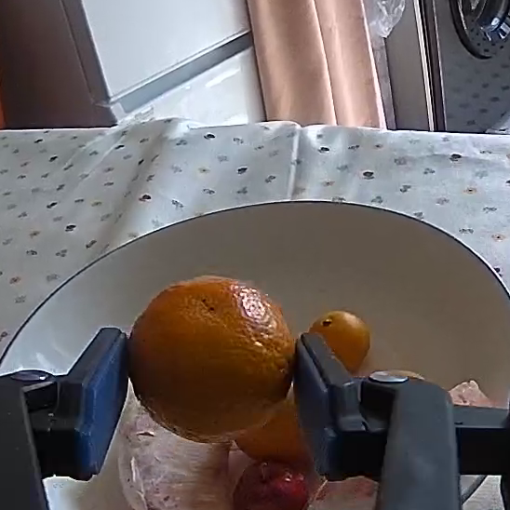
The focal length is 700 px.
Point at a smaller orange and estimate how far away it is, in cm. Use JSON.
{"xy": [356, 343], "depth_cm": 26.4}
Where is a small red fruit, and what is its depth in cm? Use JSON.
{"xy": [268, 490], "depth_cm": 21.0}
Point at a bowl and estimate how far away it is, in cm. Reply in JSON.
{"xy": [438, 314], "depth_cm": 26.8}
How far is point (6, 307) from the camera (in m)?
0.38
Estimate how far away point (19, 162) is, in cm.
55.9
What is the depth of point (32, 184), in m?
0.51
